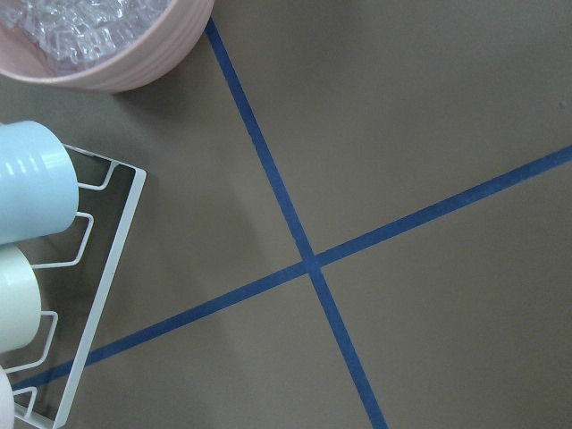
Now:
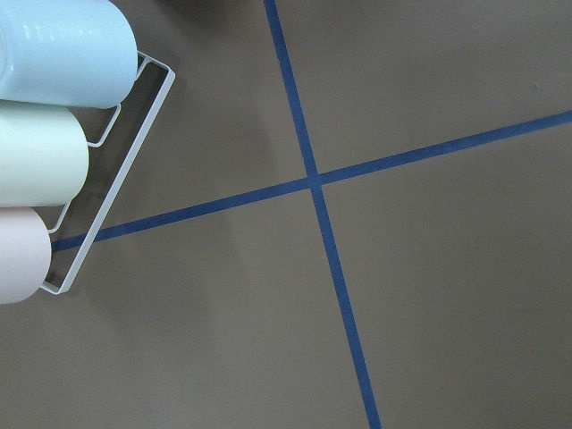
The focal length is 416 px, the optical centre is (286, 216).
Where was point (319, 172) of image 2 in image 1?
[315, 252]
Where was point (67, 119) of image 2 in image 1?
[13, 256]
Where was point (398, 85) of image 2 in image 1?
[389, 136]
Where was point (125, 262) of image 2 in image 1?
[120, 385]
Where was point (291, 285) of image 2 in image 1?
[305, 392]
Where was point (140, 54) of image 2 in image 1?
[105, 159]
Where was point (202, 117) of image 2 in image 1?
[179, 212]
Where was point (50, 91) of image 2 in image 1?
out of view
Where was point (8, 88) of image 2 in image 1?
out of view
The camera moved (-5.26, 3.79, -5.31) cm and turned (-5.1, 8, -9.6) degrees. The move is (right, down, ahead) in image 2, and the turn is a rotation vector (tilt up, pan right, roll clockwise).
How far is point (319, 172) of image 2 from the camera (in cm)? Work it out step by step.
Match in image 1: (315, 252)
Lens distortion: small
Without the rotation = (315, 252) rotated by (5.1, -8, 9.6) degrees = (254, 214)
Disparity in x = 254 − 319 = -65 px
Pixels from centre = 254 − 286 = -32 px
Depth = (focal length × move right − pixels from centre × move ahead) ÷ disparity = (416 × (-5.26) − (-32) × (-5.31)) ÷ (-65) = (-2188.16 − 169.92) ÷ (-65) = -2358.08 ÷ (-65) = 36.3 cm
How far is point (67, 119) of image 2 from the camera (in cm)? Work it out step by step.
Match in image 1: (13, 256)
Lens distortion: small
Without the rotation = (13, 256) rotated by (5.1, -8, 9.6) degrees = (-79, 165)
Disparity in x = -79 − 67 = -146 px
Pixels from centre = -79 − 286 = -365 px
Depth = (focal length × move right − pixels from centre × move ahead) ÷ disparity = (416 × (-5.26) − (-365) × (-5.31)) ÷ (-146) = (-2188.16 − 1938.15) ÷ (-146) = -4126.31 ÷ (-146) = 28.3 cm
